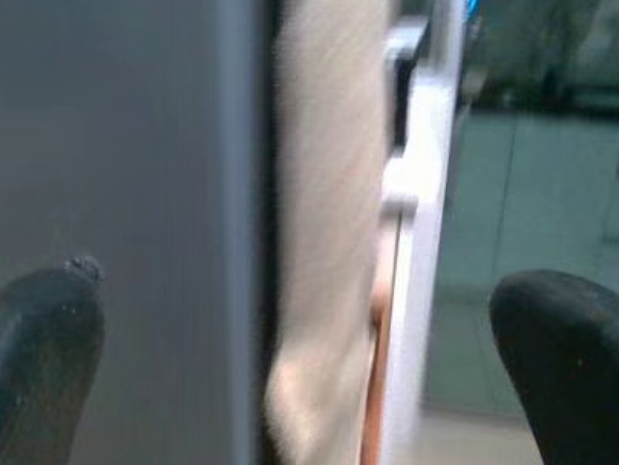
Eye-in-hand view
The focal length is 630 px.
- the spot at 180,22 vs the spot at 45,321 farther: the spot at 180,22
- the spot at 247,120 distance from viewpoint: 20.4 cm
- farthest of the spot at 126,125 and the spot at 273,260: the spot at 273,260
- camera range to the spot at 238,401: 23.0 cm
- the spot at 121,203 camera distance: 20.2 cm
- straight-line distance the spot at 273,260 to the spot at 247,120: 5.5 cm
